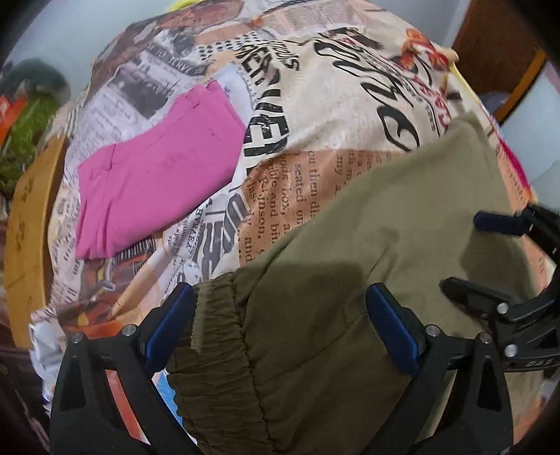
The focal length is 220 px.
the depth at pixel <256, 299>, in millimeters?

104 mm

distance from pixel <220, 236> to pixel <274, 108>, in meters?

0.125 m

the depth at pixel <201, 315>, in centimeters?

10.0 cm

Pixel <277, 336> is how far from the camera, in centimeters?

9.2 cm

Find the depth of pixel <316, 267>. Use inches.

4.4 in

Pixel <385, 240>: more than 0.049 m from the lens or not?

yep

